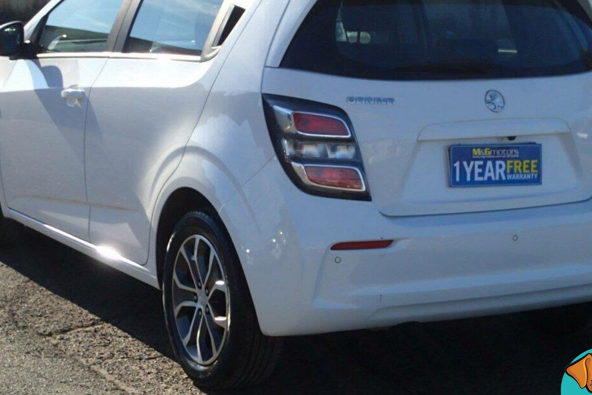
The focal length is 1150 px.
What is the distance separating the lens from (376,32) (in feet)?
13.8

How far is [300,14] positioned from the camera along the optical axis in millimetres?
4213

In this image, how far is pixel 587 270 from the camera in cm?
430

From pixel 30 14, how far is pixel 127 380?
18.0 meters

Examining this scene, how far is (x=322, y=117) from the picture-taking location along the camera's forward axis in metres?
4.02

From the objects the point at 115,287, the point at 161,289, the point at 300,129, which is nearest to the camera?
the point at 300,129

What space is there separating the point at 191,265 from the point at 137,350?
619 mm

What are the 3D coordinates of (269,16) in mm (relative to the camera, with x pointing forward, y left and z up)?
(4321, 102, 683)

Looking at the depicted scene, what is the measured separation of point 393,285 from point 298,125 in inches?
25.6

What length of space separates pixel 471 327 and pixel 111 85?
198cm

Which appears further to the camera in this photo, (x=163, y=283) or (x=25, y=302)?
(x=25, y=302)

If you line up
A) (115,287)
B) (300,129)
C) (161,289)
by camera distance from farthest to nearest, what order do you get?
(115,287)
(161,289)
(300,129)

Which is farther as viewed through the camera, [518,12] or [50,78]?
[50,78]

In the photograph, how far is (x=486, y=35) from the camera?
4.34m

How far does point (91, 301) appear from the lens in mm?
5652

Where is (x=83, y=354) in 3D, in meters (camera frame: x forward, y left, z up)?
(4.86, 0.89, -0.66)

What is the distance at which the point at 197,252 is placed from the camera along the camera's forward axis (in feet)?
14.6

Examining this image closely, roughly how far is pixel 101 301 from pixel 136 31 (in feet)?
4.50

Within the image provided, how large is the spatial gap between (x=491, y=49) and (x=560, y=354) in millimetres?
1451

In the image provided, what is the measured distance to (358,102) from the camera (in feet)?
13.3

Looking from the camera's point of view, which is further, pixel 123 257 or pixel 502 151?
pixel 123 257

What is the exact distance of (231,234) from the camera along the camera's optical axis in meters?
4.15

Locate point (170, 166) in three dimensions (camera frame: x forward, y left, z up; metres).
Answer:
(4.55, 0.50, 0.12)
